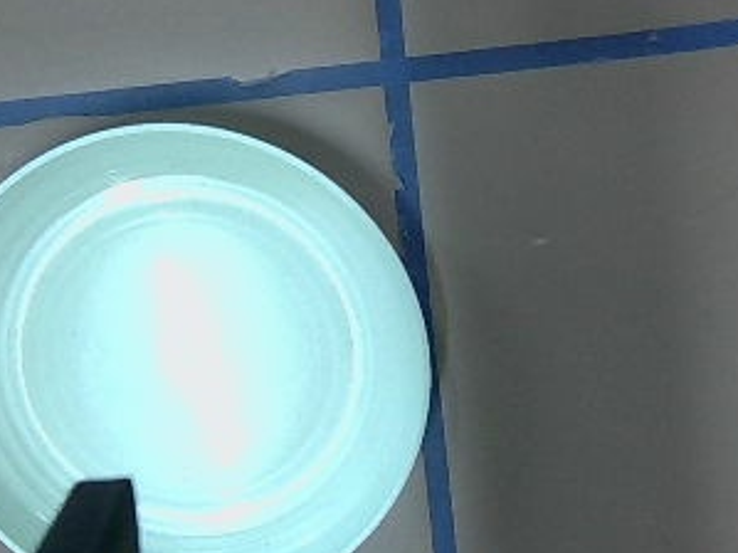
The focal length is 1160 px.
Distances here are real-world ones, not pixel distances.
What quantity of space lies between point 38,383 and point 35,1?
0.152 m

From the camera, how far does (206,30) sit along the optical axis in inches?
17.45

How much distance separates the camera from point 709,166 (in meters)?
0.448

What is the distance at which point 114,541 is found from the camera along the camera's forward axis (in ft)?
0.441

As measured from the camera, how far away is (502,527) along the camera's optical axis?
488 mm

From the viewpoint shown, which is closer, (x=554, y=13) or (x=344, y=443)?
(x=554, y=13)

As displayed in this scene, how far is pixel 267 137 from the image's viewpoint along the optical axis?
0.453 metres

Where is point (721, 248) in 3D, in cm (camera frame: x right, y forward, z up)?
(14.0, 45.5, 1.1)

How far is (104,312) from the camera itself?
1.526 ft

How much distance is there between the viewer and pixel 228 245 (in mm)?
456

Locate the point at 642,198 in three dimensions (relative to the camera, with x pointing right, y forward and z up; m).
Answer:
(0.108, 0.452, 0.031)

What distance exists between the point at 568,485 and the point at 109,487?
14.36 inches

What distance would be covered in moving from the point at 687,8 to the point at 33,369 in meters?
0.294

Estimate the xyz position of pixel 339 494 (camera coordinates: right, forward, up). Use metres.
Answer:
(-0.012, 0.470, -0.088)

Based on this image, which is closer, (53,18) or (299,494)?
(53,18)

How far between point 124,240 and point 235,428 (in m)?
0.089

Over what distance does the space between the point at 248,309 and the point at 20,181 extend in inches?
3.93

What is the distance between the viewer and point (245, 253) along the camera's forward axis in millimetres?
457

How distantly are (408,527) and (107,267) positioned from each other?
0.165 metres

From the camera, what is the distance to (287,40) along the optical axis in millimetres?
443

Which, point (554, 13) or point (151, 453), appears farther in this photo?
point (151, 453)
